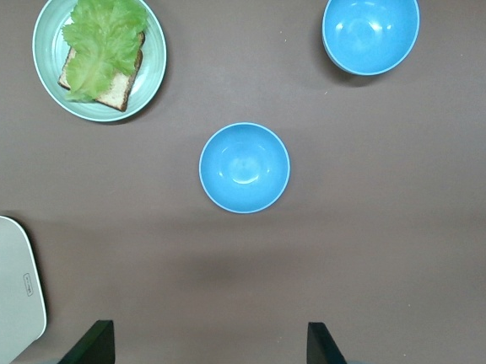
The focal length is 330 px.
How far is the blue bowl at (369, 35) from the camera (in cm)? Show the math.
Real span ≈ 13.0 cm
Opposite edges: (322, 37), (416, 37)
Apparent span = 416 - 322 = 94 px
Depth = focal length * real span / apparent span = 330 * 13.0 / 94 = 45.6 cm
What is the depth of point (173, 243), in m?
0.560
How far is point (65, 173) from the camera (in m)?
0.542
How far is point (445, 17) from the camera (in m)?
0.494
